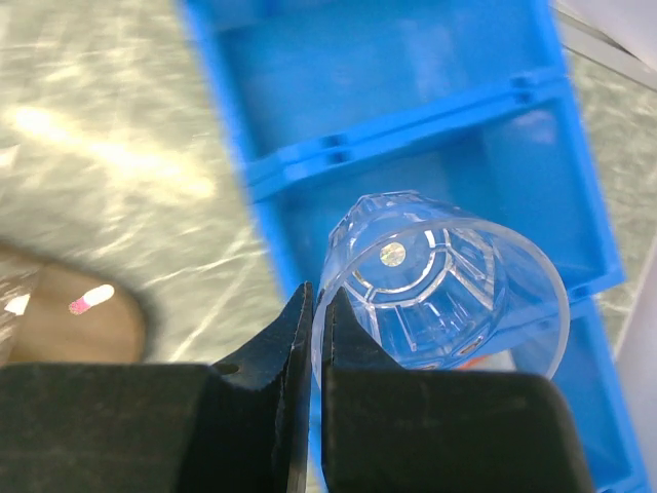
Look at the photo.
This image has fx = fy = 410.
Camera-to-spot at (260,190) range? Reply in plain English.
The distance from the camera to the spot at (260,190) is 11 in.
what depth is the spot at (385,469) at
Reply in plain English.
The spot at (385,469) has a depth from the camera of 1 in.
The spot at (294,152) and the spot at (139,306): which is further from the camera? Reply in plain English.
Of the spot at (294,152) and the spot at (139,306), the camera is farther from the spot at (139,306).
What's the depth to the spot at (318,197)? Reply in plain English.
The camera is separated from the spot at (318,197) by 14 in.
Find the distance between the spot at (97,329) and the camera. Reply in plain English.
The camera sees the spot at (97,329) at a depth of 13 in.
